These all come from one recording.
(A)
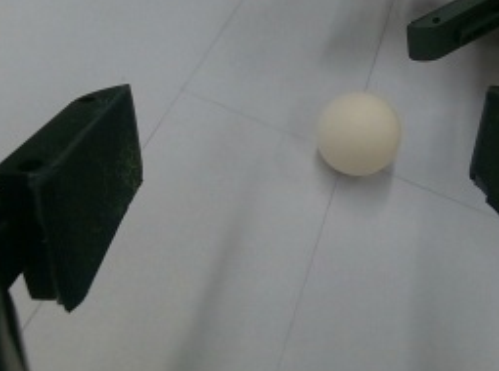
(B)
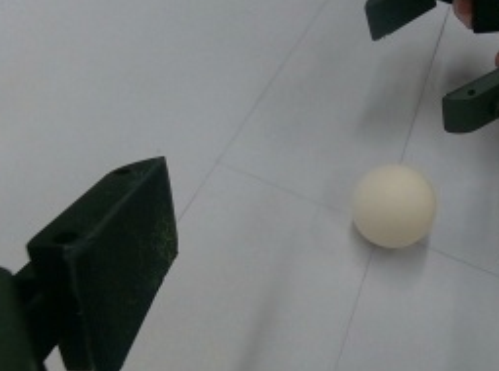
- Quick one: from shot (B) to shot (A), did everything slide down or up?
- Up.
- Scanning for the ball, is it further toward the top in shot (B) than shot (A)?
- No.
